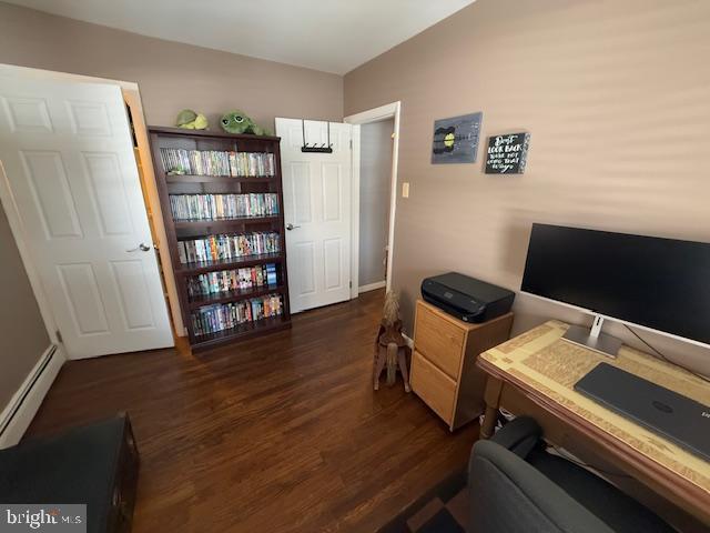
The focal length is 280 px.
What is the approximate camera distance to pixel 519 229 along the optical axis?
62.4 inches

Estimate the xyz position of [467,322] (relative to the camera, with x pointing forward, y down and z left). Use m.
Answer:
(1.53, 0.31, -0.62)

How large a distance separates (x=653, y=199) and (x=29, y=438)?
3.44 metres

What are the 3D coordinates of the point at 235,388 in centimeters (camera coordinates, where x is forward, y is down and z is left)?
(203, 89, 87)

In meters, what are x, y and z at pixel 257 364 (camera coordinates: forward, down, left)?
(2.28, 0.81, 0.80)

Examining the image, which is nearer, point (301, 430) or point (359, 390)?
point (301, 430)

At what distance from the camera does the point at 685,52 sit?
3.29 ft

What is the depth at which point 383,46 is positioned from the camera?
7.39 feet

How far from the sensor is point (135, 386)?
2025 mm

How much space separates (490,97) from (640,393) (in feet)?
5.23

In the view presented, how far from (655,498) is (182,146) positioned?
11.6 ft

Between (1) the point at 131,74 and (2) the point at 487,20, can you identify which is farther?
(1) the point at 131,74

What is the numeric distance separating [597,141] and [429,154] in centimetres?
102

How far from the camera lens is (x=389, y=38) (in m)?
2.12

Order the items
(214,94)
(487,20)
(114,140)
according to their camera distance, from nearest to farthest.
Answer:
1. (487,20)
2. (114,140)
3. (214,94)

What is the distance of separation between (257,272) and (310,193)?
96 centimetres

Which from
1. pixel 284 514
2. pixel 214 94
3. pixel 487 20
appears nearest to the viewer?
pixel 284 514

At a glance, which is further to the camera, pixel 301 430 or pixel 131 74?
pixel 131 74

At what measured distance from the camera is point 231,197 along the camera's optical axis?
2443 mm

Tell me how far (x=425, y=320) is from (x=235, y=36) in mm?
2562

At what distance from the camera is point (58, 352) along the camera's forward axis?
2.18 meters

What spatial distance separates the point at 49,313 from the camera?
2.16 m

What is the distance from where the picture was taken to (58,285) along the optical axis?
2119 millimetres
